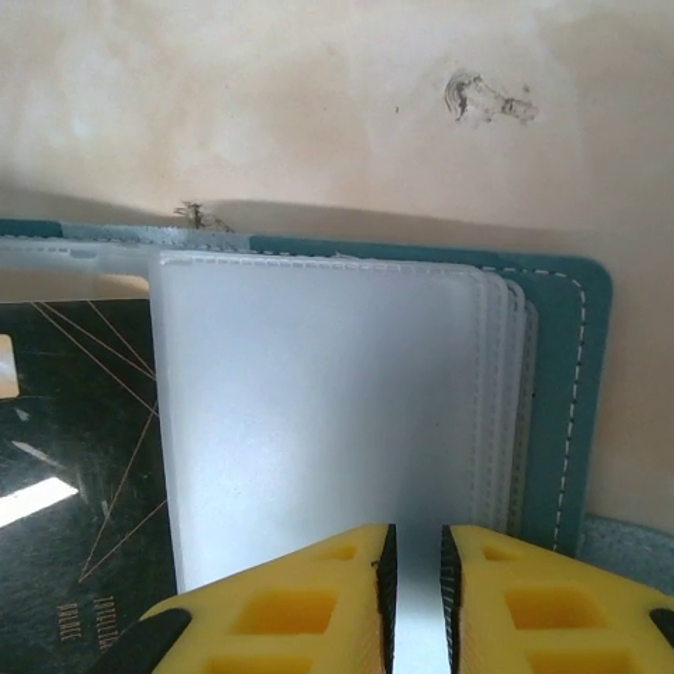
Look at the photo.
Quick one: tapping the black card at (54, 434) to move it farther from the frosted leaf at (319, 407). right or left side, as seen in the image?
right

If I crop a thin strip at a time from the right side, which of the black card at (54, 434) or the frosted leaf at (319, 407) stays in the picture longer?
the black card

